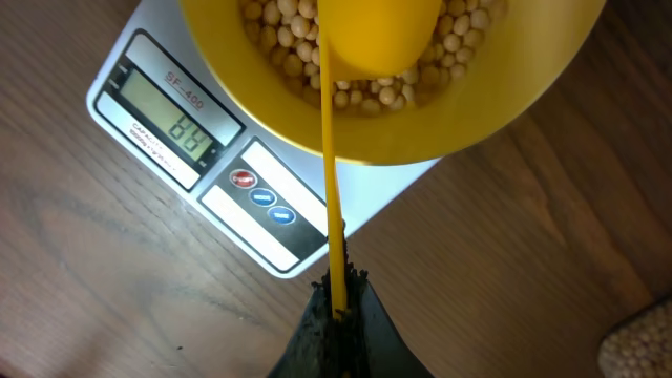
Find how much deeper the point at column 461, row 332 is than the point at column 141, row 143 in this image. [centimetres]
=> 4.7 cm.
From where this photo was taken, how far away is the point at column 72, row 149? [centimetres]
=> 20.4 cm.
what's the real distance the point at column 72, row 149 to the point at column 539, row 134
[centimetres]
=> 26.9 cm.
Between the point at column 97, row 36 and the point at column 584, row 152, what's the distance? [centimetres]
=> 27.1 cm.
So how far away from us is the point at column 97, row 36 in this picture? [centimetres]
=> 18.1 cm.
what's the real distance the point at column 321, row 207 to the point at column 461, row 332
[centimetres]
=> 13.6 cm.
Tell me how far into the scene the point at column 321, row 207 sits, measured from the camera. [centimetres]
=> 18.3 cm.
What's the z-distance of the point at column 539, row 134 from the camera? [centimetres]
=> 18.3 cm.
